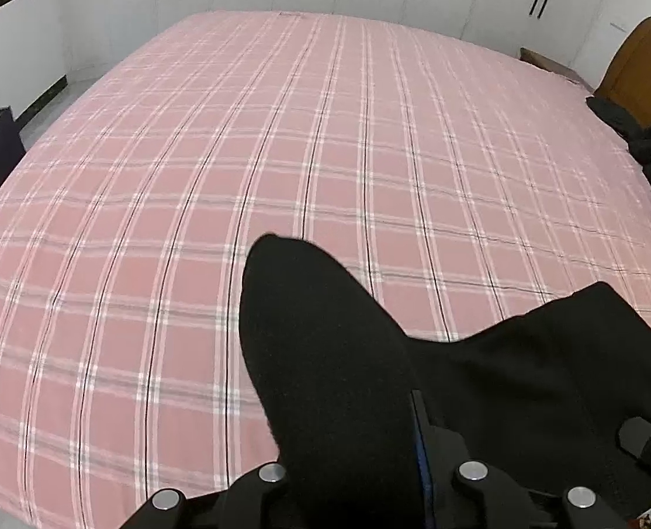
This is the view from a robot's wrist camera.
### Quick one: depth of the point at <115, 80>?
around 28.7 inches

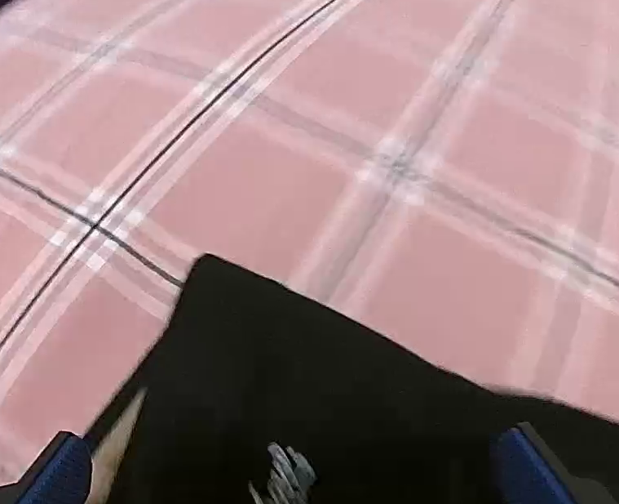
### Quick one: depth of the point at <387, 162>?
around 8.1 inches

